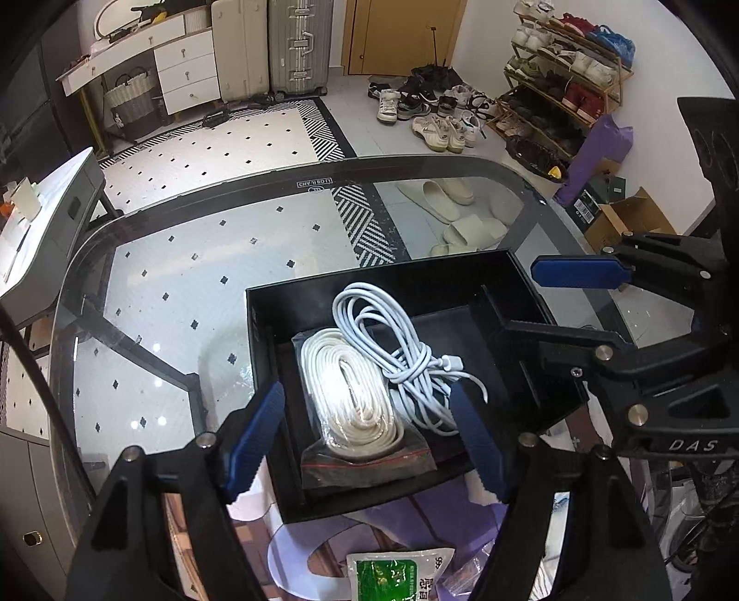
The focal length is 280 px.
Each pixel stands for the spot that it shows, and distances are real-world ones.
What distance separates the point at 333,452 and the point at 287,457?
0.090 feet

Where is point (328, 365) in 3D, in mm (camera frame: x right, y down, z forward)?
(-25, 37, 178)

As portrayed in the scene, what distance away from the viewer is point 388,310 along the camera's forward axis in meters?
0.176

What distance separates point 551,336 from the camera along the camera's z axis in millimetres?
96

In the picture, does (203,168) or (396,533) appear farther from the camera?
(203,168)

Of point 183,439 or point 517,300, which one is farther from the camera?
point 183,439

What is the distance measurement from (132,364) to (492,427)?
84.2 centimetres

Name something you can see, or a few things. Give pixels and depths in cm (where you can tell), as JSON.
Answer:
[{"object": "green-labelled packet", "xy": [396, 573]}, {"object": "black box", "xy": [379, 279], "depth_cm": 17.0}]

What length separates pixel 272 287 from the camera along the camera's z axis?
146 millimetres

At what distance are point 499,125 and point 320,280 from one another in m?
1.881

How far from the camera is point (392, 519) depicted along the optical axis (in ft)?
0.495

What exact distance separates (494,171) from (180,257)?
86.0 centimetres

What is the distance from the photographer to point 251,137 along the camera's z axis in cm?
107.4

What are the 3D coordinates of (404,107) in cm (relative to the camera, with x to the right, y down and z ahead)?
(19.3, -104.2, 121.5)

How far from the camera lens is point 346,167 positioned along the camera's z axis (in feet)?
1.064

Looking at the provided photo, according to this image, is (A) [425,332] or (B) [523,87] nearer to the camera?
(A) [425,332]

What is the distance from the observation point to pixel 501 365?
0.208 m

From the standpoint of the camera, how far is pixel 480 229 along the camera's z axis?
863 mm
